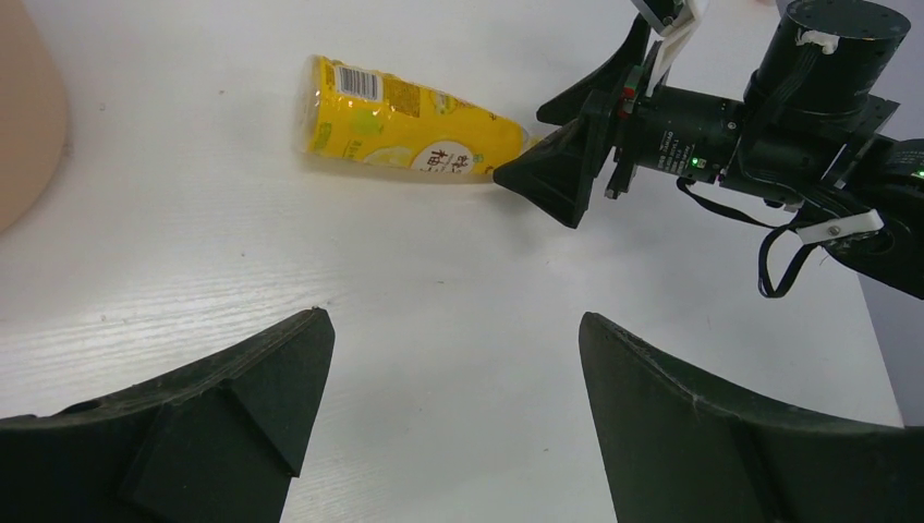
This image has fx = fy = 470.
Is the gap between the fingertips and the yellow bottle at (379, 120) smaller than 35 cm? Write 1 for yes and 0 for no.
1
